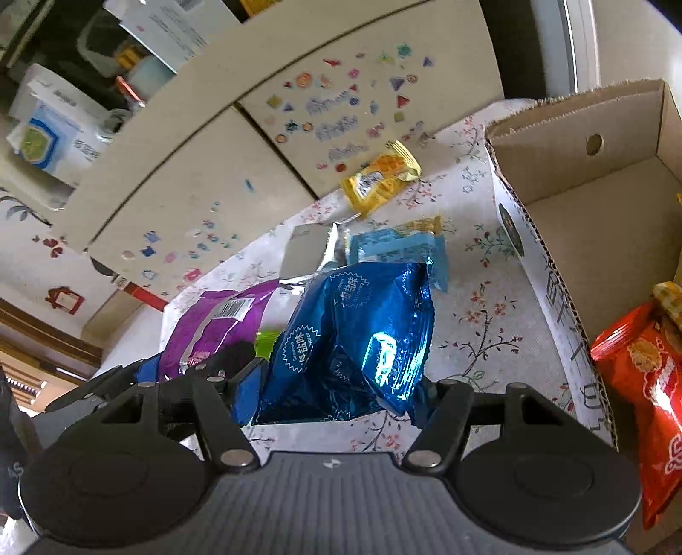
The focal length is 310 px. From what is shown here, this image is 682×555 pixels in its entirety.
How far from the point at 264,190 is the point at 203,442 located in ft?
0.98

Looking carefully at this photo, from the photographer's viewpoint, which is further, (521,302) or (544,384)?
(521,302)

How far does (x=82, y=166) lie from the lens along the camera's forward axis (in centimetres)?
24.8

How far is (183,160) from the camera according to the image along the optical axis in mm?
267

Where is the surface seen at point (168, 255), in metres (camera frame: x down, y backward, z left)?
(-0.045, -0.354, 0.203)

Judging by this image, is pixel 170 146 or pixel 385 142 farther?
pixel 385 142

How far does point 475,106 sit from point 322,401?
1.131 feet

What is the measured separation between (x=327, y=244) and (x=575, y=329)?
200mm

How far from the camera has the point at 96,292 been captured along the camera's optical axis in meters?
0.96

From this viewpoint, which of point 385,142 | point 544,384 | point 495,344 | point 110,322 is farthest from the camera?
point 110,322

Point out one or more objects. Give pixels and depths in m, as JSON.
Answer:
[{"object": "box", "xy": [597, 222], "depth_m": 0.164}, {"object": "shiny royal-blue bag", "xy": [354, 337], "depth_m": 0.109}]

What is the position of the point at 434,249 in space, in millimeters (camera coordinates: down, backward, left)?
(-31, -222, -75)

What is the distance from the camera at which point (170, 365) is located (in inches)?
7.55

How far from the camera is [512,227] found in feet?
0.59

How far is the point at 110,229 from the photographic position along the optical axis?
0.30 m

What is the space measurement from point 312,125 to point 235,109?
0.08 m

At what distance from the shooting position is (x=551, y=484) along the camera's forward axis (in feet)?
0.14

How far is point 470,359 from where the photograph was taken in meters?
0.19
